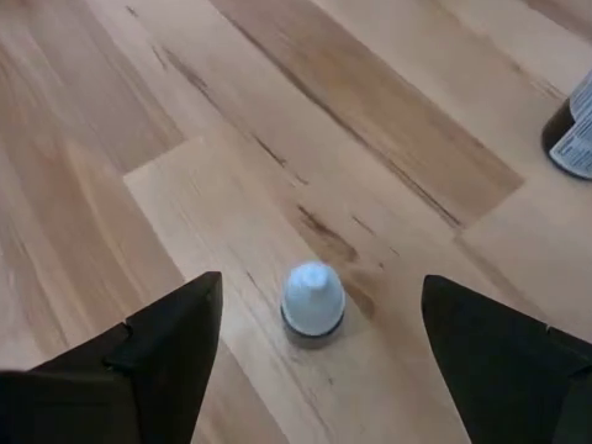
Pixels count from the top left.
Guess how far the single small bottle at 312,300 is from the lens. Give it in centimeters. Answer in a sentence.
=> In camera coordinates, the single small bottle at 312,300 has a depth of 9.7cm.
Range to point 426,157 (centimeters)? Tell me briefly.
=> The distance between the lens and point 426,157 is 16.7cm.
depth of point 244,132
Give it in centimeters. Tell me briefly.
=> The photo places point 244,132 at a depth of 17.5cm.
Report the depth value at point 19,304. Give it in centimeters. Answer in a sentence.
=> Relative to the camera, point 19,304 sits at a depth of 14.1cm.
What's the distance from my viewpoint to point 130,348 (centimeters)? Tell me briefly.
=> From the viewpoint of this photo, point 130,348 is 6.3cm away.
